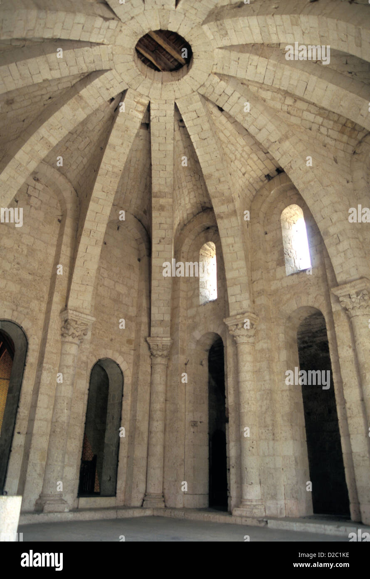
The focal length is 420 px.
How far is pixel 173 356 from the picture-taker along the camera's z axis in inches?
539

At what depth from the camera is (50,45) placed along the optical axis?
32.1 ft

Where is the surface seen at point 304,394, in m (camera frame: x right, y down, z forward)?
(4.75, 4.16, 16.58)

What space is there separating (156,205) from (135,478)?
27.2 ft

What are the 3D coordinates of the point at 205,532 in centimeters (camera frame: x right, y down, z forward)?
(41, 475, 822)

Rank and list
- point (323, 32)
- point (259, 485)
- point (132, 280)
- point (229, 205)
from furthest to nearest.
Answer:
point (132, 280) > point (229, 205) > point (259, 485) > point (323, 32)

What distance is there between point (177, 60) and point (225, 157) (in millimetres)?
2916

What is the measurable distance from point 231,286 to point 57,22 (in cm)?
776

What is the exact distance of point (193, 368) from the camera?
44.4 feet

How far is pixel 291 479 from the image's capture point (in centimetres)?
1020

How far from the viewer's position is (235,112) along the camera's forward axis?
11203mm

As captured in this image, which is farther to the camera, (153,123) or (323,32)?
(153,123)

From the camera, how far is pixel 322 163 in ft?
35.7

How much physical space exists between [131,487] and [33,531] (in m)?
4.59

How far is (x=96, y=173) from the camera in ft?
40.4

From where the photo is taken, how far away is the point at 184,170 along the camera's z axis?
13352 mm

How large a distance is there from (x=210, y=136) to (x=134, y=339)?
6.88 metres

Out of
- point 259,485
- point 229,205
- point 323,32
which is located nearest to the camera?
point 323,32

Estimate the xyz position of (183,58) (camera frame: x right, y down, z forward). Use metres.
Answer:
(-0.05, -5.86, 10.63)

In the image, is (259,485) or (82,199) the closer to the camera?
(259,485)

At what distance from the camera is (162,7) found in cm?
922

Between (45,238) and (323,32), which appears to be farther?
(45,238)

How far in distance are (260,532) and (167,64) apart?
11.2 metres
